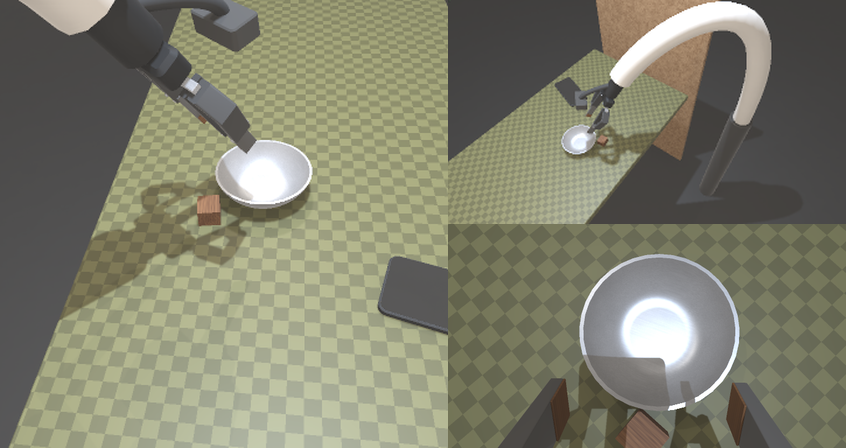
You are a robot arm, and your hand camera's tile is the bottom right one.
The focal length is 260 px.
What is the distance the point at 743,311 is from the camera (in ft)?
0.747

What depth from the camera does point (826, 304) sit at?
22.7 cm

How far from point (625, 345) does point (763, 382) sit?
12.2 cm

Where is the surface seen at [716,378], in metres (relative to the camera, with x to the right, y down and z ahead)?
(0.051, 0.031, 0.188)

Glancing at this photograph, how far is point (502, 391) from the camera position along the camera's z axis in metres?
0.221

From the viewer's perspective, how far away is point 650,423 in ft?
0.627

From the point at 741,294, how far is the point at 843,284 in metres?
0.092

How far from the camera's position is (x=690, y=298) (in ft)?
0.723

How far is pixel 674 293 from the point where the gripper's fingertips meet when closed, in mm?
138

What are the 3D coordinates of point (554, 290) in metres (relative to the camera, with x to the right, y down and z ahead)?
(-0.085, -0.042, 0.236)

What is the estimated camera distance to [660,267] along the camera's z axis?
0.211 metres

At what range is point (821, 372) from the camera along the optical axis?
216 mm

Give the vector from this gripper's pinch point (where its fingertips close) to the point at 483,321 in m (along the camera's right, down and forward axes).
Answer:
(-0.150, -0.039, 0.130)

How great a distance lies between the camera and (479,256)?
0.244 m

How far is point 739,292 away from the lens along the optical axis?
231 millimetres

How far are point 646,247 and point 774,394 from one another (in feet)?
0.569

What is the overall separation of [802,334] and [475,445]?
0.294m

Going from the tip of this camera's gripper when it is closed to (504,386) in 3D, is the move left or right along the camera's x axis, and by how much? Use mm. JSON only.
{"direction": "left", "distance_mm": 124}

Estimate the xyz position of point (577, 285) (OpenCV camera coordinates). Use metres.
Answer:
(-0.064, -0.046, 0.236)

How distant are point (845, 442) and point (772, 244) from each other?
179 mm

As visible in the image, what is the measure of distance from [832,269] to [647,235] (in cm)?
17.2
